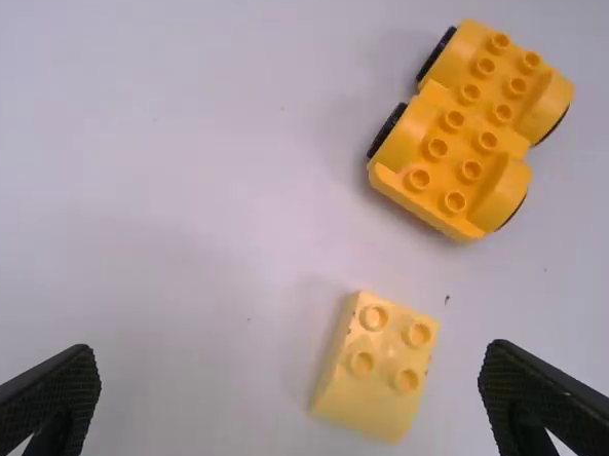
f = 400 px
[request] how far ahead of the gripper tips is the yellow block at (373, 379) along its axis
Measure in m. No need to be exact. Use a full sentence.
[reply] Along the tool axis, the yellow block at (373, 379) sits beyond the tool tip by 0.03 m.
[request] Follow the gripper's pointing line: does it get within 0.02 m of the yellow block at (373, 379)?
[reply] no
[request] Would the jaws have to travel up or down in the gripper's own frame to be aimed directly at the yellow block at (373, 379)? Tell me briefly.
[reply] Move down.
